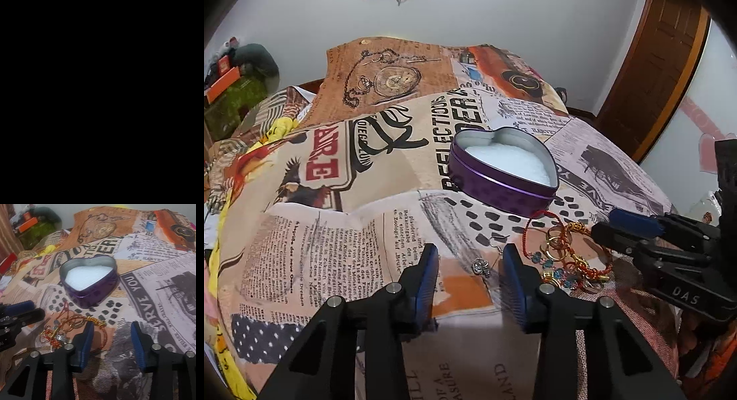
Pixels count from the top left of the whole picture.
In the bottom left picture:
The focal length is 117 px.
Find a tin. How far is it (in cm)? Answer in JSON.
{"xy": [84, 297], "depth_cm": 15.6}
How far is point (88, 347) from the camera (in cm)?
8.5
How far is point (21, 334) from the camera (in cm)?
13.3
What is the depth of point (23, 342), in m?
0.12
